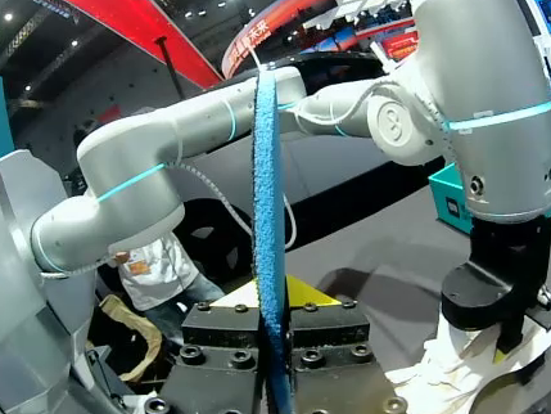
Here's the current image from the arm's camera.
the surface at (248,256) depth (centimeters): 285
camera depth of the surface at (315,151) (centimeters): 264
range offset the surface at (396,36) behind the surface at (175,18) (centimeters): 77
closer one (the surface at (49,120), the surface at (63,319)): surface at (63,319)
the surface at (126,181) depth estimate (centimeters): 34
